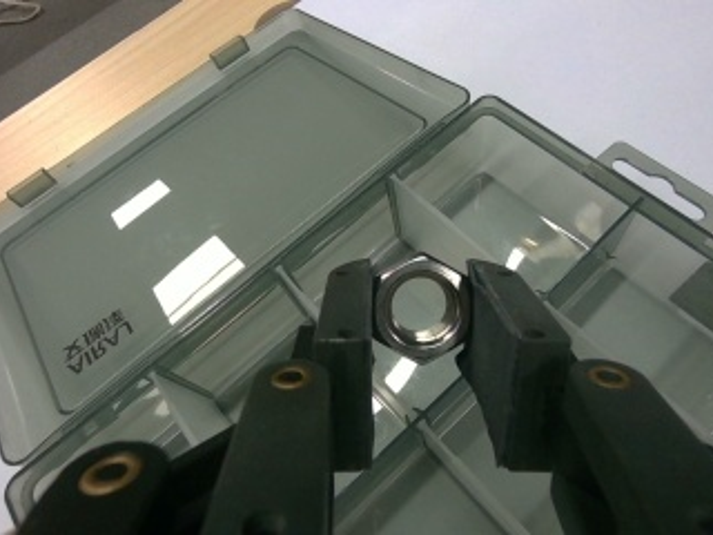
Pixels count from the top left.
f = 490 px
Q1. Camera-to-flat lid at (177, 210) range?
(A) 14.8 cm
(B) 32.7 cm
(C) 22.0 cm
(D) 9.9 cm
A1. C

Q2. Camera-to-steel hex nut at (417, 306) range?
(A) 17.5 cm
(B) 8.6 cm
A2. A

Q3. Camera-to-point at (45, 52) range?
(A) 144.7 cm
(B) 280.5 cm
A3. A

